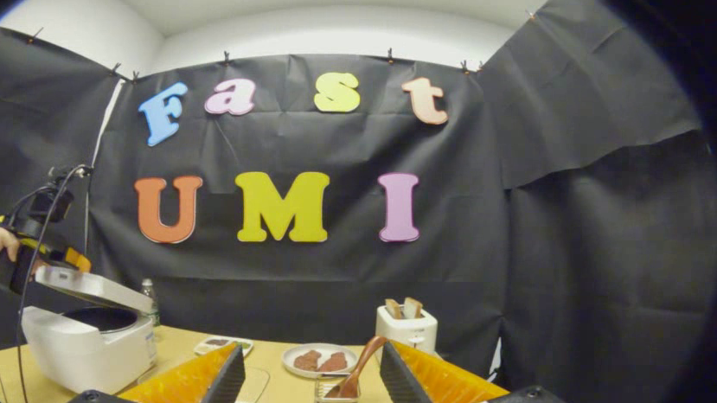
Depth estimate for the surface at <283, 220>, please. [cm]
about 105.1 cm

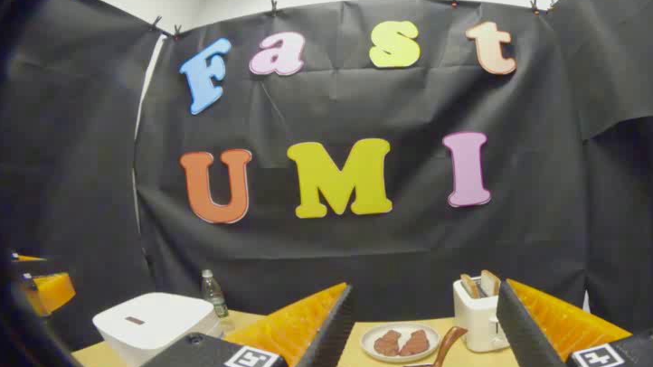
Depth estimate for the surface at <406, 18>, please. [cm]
about 102.7 cm

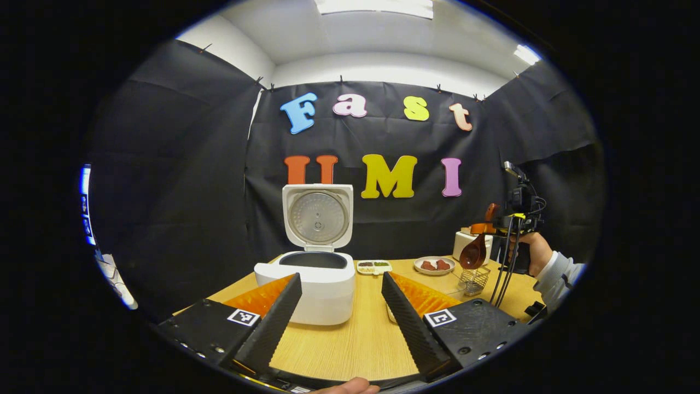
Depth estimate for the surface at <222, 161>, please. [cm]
about 77.0 cm

